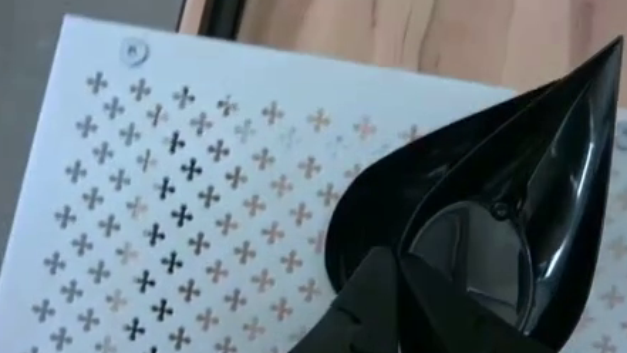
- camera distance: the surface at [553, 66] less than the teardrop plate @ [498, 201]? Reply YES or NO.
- NO
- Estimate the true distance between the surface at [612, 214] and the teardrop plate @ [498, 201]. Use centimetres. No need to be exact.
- ~5 cm
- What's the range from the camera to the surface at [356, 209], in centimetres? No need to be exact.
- Maybe 14 cm.
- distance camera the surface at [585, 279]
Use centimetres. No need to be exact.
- Around 12 cm.
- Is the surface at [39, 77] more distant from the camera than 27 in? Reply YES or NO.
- YES
